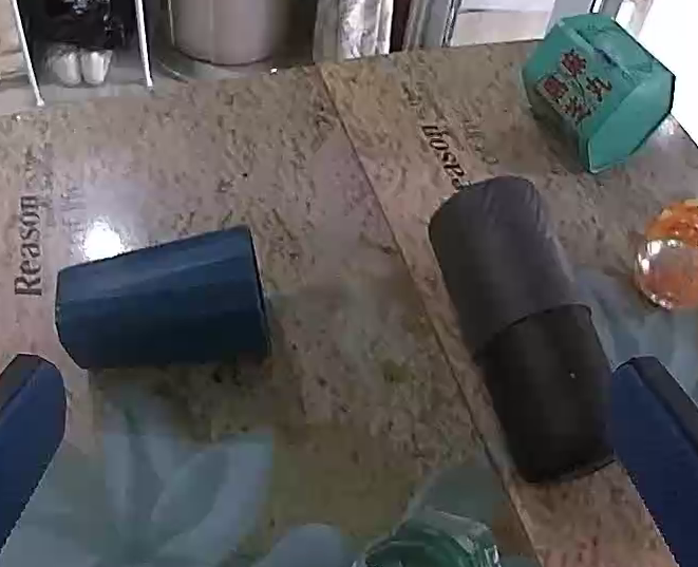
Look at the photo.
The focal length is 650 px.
Checking: how far is the teal box at <597, 91> from my camera right now? Tell me briefly. Answer: Estimated at 0.431 m.
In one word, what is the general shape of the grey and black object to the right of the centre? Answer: Cylindrical
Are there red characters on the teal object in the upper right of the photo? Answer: Yes, the teal object bears red characters.
What's the as-the-crow-flies distance from pixel <227, 256> to the dark blue cup at <161, 300>? Tell me briefly. Answer: About 0.041 m apart.
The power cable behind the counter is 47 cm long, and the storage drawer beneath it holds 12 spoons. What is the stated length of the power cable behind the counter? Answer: 47 cm
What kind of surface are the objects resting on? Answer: The objects are resting on a glossy, speckled brown surface with pale floral patterns and printed lettering.
